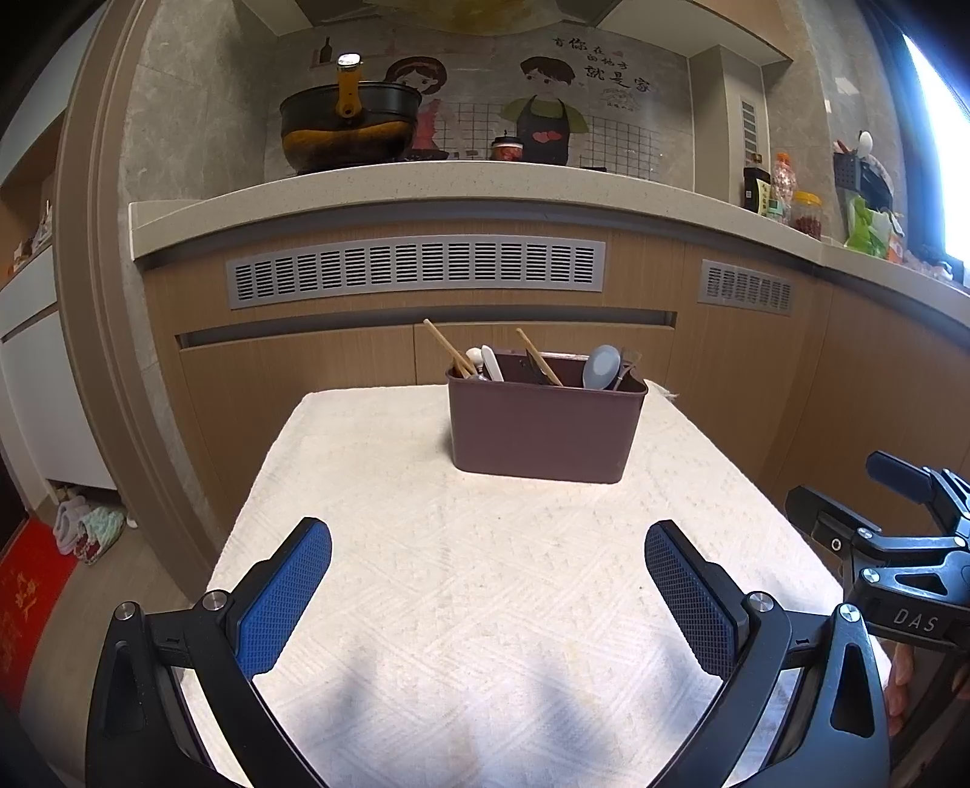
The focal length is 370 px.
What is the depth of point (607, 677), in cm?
18.4
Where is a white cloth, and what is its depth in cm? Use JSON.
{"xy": [486, 630], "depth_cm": 22.1}
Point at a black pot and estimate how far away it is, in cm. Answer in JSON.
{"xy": [318, 137], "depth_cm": 50.2}
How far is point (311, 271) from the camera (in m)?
0.477
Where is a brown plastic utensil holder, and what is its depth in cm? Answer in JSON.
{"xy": [527, 428], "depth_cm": 34.6}
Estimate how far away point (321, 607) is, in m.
0.226
